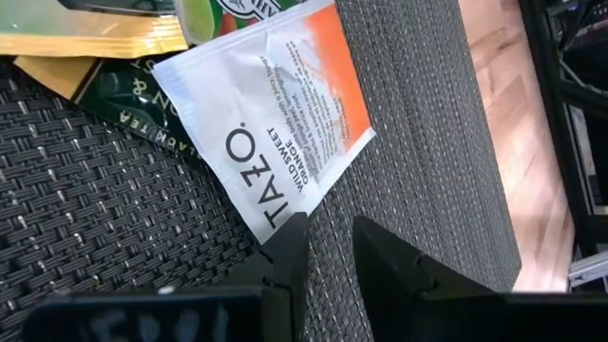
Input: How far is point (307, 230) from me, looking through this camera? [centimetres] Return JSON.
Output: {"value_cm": 9.3}
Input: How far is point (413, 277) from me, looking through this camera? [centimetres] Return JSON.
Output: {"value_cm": 6.5}
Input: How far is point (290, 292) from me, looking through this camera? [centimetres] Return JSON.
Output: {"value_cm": 6.1}
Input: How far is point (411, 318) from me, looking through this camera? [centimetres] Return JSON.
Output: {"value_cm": 6.2}
